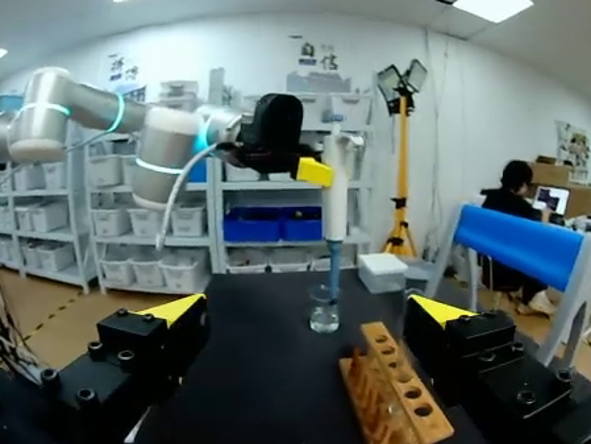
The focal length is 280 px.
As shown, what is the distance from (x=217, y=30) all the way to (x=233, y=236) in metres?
1.95

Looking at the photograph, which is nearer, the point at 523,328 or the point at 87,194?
the point at 523,328

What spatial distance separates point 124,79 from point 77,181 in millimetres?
1114

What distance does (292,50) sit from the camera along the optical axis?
2220 millimetres

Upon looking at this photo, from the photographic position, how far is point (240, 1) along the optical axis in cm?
192.6

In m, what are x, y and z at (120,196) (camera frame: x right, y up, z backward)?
(-1.719, 0.212, -2.328)

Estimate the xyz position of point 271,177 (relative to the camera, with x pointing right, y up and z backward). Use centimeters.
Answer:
(-17.2, 32.1, -197.8)

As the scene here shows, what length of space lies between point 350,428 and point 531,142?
3.90 m

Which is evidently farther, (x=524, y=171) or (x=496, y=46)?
(x=496, y=46)

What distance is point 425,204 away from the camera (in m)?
2.54

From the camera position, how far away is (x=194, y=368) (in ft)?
1.35

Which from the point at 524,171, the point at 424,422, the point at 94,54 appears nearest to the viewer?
the point at 424,422

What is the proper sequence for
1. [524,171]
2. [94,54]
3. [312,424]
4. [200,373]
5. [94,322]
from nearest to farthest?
[312,424]
[200,373]
[524,171]
[94,322]
[94,54]

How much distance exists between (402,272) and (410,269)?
0.318ft

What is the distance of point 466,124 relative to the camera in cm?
243.6

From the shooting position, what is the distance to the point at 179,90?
1846mm

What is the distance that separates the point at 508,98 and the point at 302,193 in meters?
2.81

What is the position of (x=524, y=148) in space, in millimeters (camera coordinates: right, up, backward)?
(2876, 869, -2521)

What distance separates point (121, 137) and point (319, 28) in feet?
6.67

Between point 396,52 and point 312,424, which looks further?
point 396,52

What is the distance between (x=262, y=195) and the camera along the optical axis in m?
2.48

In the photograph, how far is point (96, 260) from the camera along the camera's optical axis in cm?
196.3

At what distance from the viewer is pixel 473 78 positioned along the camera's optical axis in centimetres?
233.4
